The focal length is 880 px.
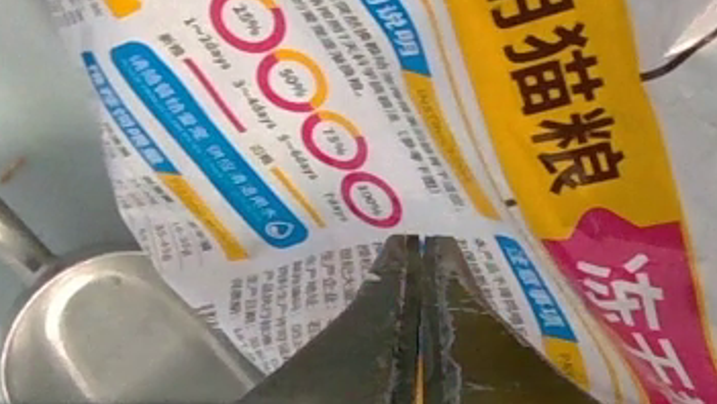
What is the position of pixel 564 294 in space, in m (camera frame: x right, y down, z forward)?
(0.045, 0.020, 0.190)

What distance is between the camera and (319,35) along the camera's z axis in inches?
7.51

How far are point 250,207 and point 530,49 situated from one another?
108 mm

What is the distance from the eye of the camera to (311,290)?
247mm

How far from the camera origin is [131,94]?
22.9 cm

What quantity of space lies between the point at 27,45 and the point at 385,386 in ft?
0.952

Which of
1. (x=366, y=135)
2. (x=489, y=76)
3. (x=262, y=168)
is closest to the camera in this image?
(x=489, y=76)

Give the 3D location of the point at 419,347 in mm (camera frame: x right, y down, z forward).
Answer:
(7, 17, 103)

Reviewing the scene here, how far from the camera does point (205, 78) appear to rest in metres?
0.217

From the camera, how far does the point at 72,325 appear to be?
0.359 meters

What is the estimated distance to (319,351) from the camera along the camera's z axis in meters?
0.096

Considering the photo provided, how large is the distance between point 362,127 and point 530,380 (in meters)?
0.124

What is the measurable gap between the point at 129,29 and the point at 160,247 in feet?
0.263

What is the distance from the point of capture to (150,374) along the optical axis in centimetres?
37.2

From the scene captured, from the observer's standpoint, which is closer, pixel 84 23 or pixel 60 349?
pixel 84 23

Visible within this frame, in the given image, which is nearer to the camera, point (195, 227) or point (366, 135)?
point (366, 135)

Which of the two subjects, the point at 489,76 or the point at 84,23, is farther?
the point at 84,23

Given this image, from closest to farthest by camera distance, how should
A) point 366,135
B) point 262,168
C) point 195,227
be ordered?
point 366,135
point 262,168
point 195,227

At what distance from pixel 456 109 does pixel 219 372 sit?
23.6 cm

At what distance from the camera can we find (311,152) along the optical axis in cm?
21.9

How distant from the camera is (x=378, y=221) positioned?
22.5 cm

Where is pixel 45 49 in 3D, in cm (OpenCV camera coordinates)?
(-11.7, -5.8, 33.8)

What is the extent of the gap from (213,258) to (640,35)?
0.153 metres
